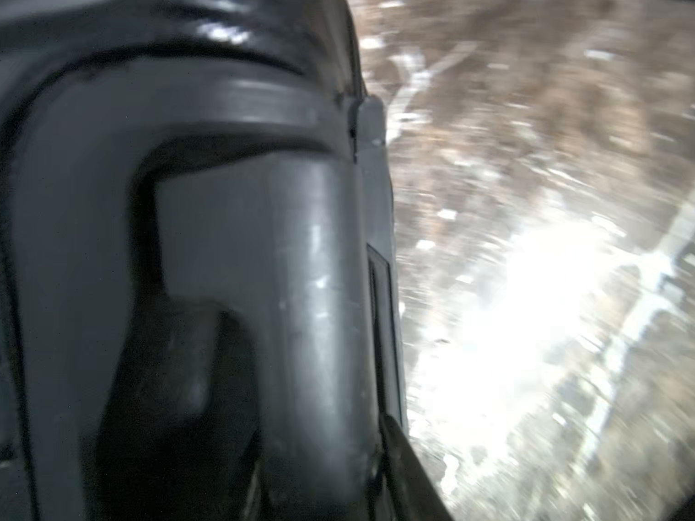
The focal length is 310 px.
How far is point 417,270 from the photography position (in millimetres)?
259

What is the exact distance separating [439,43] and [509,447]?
30.9 centimetres

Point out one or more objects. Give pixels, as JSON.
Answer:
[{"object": "recessed wheel", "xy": [177, 393]}]

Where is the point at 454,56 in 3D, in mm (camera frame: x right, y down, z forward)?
(83, -150, 246)

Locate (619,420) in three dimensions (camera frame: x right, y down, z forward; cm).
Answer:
(20.8, 11.6, 25.5)

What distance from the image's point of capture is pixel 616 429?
0.838 ft

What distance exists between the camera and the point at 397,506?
0.068 meters

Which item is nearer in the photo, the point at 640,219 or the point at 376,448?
the point at 376,448

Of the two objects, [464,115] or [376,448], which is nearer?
[376,448]

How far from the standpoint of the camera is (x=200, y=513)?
0.085 metres

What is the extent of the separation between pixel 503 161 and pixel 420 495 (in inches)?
9.56

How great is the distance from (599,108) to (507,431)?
0.800ft

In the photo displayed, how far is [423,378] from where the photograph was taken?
0.866ft

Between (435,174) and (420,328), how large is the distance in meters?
0.118

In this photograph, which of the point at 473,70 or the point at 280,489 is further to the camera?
the point at 473,70

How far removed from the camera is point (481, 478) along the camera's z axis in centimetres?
26.6

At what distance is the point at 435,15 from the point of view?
0.805 feet

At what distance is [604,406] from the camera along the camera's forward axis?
0.836ft
